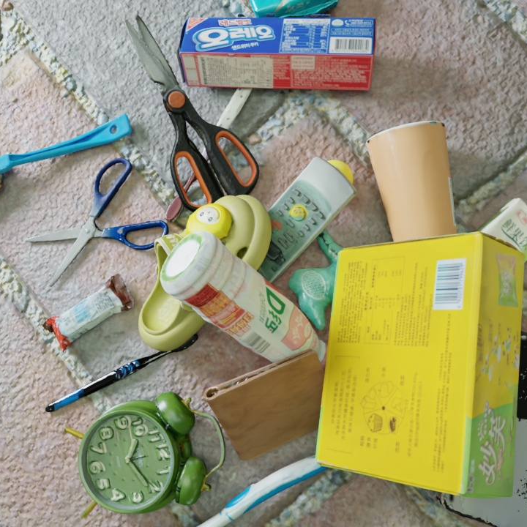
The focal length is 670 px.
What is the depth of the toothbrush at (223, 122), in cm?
75.3
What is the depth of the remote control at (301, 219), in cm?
69.6
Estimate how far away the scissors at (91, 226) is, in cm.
76.4
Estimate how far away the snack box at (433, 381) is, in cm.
59.5
